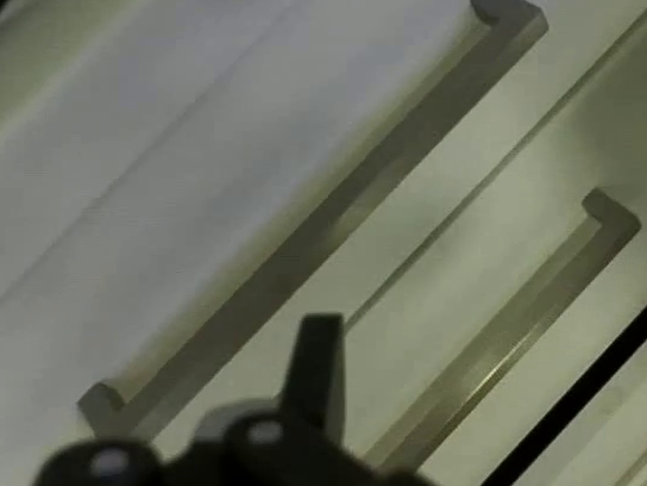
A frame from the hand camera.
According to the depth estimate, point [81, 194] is 28.3 cm from the camera.
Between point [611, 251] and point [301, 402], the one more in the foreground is point [301, 402].
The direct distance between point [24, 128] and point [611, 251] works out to 31.3 cm.
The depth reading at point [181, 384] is 34.2 cm.
